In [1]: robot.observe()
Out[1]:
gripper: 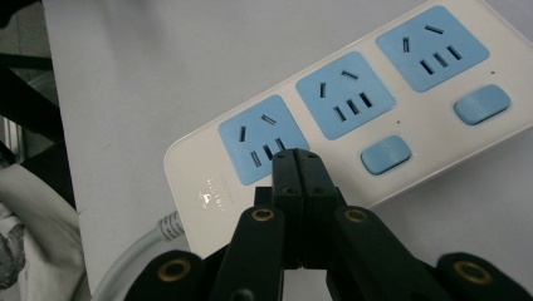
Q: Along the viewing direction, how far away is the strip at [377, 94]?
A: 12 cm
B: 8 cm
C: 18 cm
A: A
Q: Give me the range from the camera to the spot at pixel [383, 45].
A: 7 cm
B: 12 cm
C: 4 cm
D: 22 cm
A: B
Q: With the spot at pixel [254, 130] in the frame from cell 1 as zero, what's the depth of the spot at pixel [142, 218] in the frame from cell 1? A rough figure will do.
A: 3 cm
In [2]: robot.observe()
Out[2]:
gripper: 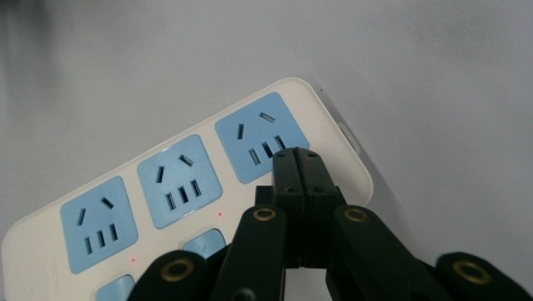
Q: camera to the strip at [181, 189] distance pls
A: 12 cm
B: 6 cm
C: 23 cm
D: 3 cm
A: A
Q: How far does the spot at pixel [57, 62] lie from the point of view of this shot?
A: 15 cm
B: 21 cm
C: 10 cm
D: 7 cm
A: B
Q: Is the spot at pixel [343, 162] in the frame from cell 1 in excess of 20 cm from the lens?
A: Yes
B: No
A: B
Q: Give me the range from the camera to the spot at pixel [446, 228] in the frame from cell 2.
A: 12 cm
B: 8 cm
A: A
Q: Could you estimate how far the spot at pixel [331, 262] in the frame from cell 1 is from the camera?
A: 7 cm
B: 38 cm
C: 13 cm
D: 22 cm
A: A
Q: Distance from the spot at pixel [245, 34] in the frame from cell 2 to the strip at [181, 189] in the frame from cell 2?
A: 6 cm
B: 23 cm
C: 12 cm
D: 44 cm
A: C
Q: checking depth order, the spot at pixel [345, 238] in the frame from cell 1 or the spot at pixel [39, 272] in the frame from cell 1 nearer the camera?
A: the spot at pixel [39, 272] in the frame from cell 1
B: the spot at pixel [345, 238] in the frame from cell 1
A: B
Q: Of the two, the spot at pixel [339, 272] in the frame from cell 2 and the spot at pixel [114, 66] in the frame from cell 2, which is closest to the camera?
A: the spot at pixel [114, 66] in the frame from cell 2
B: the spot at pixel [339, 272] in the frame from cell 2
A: B
